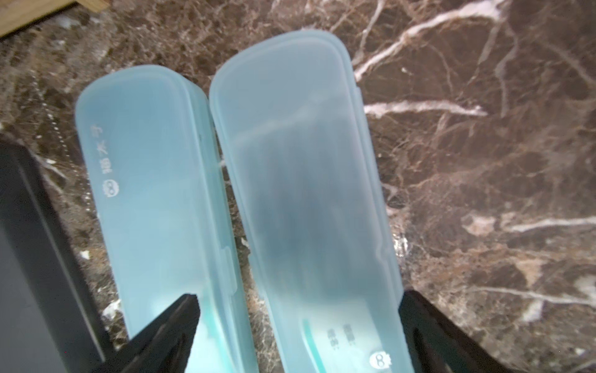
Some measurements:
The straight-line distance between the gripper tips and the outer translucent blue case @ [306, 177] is 2.5 inches.
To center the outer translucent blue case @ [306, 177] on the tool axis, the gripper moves 0.2 inches to the right and 1.5 inches up.
